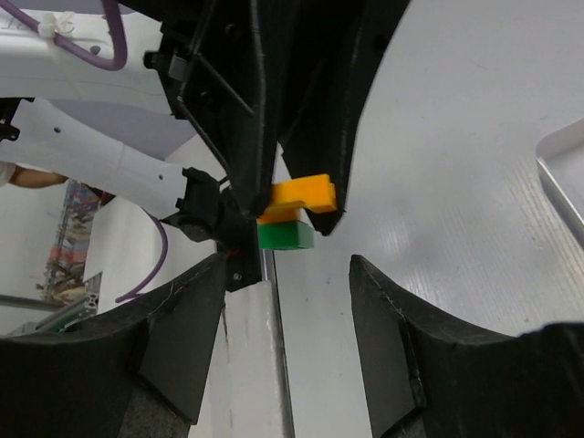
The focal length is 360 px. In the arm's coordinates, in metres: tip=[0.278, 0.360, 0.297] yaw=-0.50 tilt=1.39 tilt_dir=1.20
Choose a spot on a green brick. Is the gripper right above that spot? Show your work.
Green brick: at (295, 234)
Spot straight below the gripper: (461, 341)
Gap right in the image ≈ 0.013 m, after correcting for the viewing angle (in raw pixels, the point is left of the landing spot)
Gap up in the image ≈ 0.005 m
Image right, in the arm's axes = (cos(yaw), sin(yaw)) = (cos(-0.50), sin(-0.50)) = (0.878, -0.479)
Image up, in the arm's axes = (-sin(yaw), cos(yaw)) = (0.479, 0.878)
Move = gap right × image right + gap up × image up = 0.013 × (0.878, -0.479) + 0.005 × (0.479, 0.878) = (0.014, -0.002) m
Goal = tip + move = (0.278, 0.360) + (0.014, -0.002) = (0.292, 0.358) m
Distance to move = √(0.014² + (-0.002)²) = 0.014 m
Lined up (within 0.02 m)? 0.014 < 0.02, so yes
